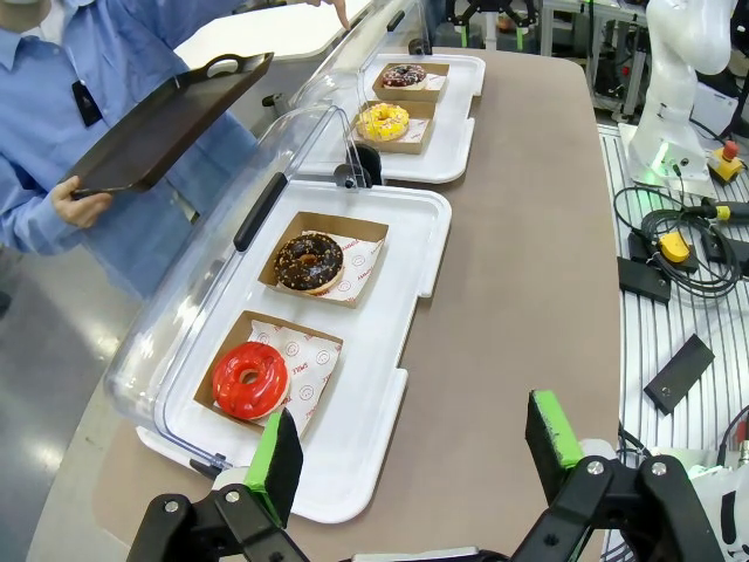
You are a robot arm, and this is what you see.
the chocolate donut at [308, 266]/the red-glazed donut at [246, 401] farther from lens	chocolate donut
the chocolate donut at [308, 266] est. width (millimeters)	89
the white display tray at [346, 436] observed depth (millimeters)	433
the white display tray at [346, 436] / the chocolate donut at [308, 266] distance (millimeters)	224
